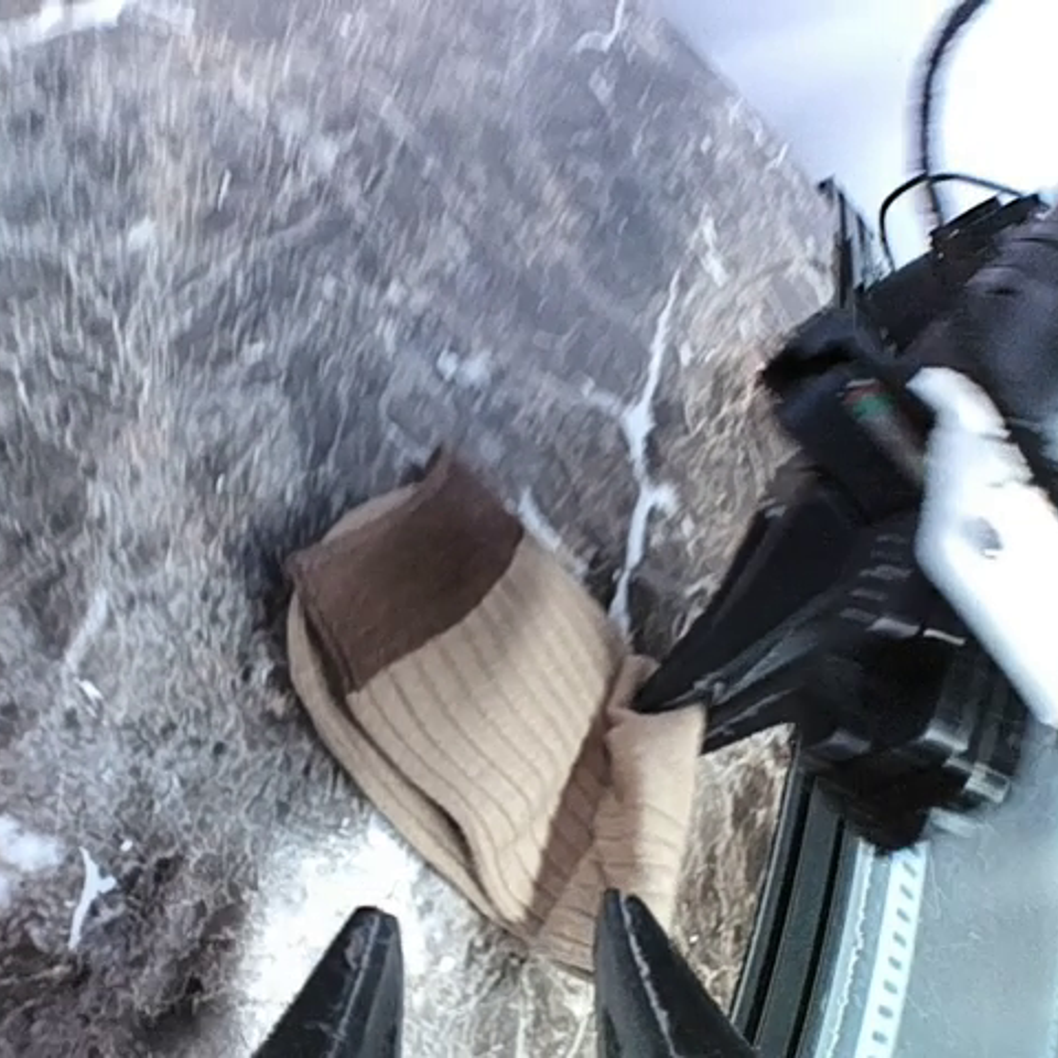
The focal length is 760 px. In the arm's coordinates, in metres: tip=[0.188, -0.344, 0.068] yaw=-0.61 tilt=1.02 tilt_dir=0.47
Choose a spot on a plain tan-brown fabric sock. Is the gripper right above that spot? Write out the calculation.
Plain tan-brown fabric sock: pixel (463, 677)
Spot straight below the gripper: (321, 905)
Error right in the image ≈ 0.028 m
Error up in the image ≈ 0.050 m
Image right, in the arm's axes = (cos(yaw), sin(yaw)) = (cos(-0.61), sin(-0.61)) = (0.820, -0.573)
Image up, in the arm's axes = (-sin(yaw), cos(yaw)) = (0.573, 0.820)
Move = error right * image right + error up * image up = 0.028 * (0.820, -0.573) + 0.050 * (0.573, 0.820) = (0.052, 0.025) m
Target = tip + move = (0.188, -0.344) + (0.052, 0.025) = (0.240, -0.319) m
Distance to move = sqrt(0.052^2 + 0.025^2) = 0.058 m
Lined up (within 0.02 m)? 0.058 >= 0.02, so no
